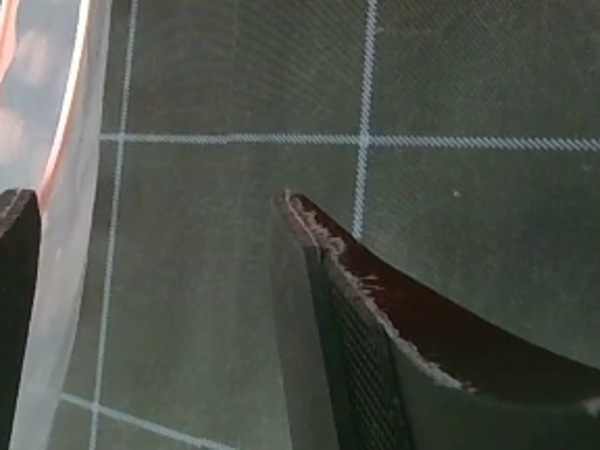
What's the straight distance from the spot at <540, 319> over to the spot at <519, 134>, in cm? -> 5.1 centimetres.
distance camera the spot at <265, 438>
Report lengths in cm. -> 28.3 centimetres.
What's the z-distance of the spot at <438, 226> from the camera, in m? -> 0.252 metres.
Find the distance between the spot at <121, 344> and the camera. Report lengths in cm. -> 31.9 centimetres.
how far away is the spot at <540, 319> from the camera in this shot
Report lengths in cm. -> 23.7 centimetres.
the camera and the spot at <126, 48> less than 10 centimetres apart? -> Nope.
